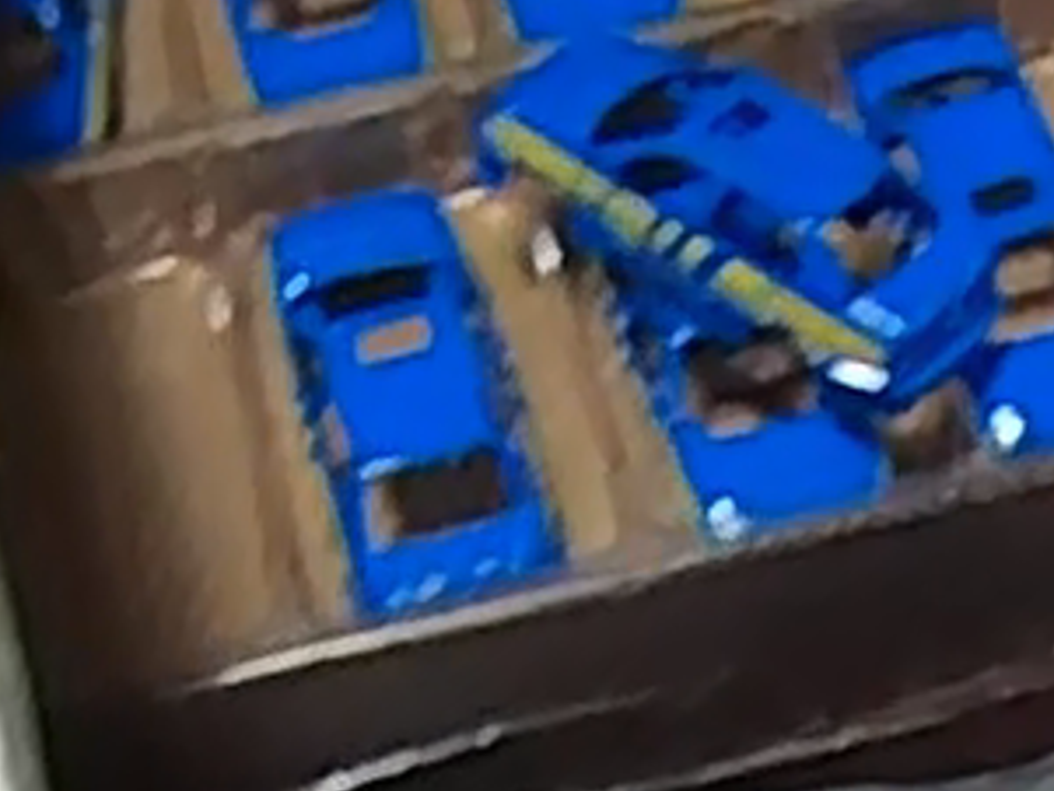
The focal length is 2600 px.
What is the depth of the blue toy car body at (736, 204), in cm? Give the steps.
Endpoints: (513, 75), (980, 352)
Actual size ≈ 12.9 cm
Size in the image = sqrt((980 - 513)^2 + (352 - 75)^2) = 543 px
Depth = focal length * actual size / size in the image = 2600 * 12.9 / 543 = 61.8 cm
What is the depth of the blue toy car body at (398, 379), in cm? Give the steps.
Endpoints: (347, 199), (465, 603)
Actual size ≈ 10.1 cm
Size in the image = sqrt((465 - 347)^2 + (603 - 199)^2) = 421 px
Depth = focal length * actual size / size in the image = 2600 * 10.1 / 421 = 62.4 cm
